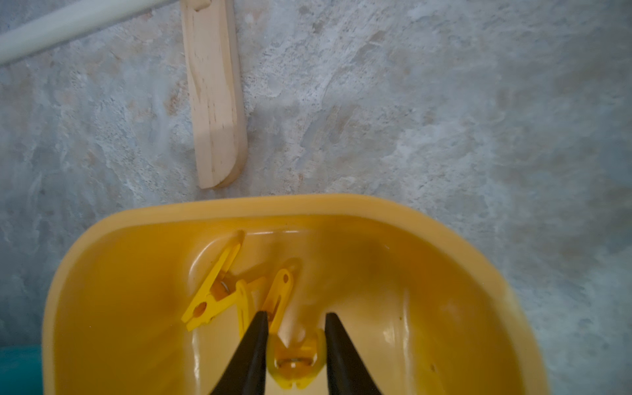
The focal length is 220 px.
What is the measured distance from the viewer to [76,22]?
159 millimetres

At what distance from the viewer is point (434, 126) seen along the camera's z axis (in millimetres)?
116

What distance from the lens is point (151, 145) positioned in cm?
15.7

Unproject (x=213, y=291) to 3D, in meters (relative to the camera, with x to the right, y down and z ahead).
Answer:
(-0.052, 0.052, 0.131)

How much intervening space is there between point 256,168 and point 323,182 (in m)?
0.043

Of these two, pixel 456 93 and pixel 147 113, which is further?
pixel 147 113

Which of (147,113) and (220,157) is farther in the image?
(147,113)

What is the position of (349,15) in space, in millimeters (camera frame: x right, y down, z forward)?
(27, -96, 125)

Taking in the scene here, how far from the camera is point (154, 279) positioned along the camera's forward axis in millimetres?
123

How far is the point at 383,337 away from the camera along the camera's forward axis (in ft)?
0.393

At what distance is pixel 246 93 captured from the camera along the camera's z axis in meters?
0.140

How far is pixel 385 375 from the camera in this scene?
0.120 m

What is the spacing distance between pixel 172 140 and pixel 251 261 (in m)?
0.095

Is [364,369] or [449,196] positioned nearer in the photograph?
[364,369]

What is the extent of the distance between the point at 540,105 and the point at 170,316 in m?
0.226

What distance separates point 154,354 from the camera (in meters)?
0.125

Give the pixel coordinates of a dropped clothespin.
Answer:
(295, 358)

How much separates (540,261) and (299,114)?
0.464 feet
